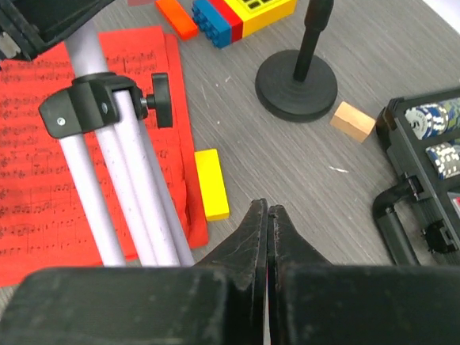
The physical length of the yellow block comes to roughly 0.079 m.
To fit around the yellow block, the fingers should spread 0.027 m.
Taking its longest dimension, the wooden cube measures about 0.051 m.
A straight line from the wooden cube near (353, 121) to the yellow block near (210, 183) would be 0.191 m long.
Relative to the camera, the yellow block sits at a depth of 0.367 m.
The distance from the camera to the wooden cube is 0.425 m.
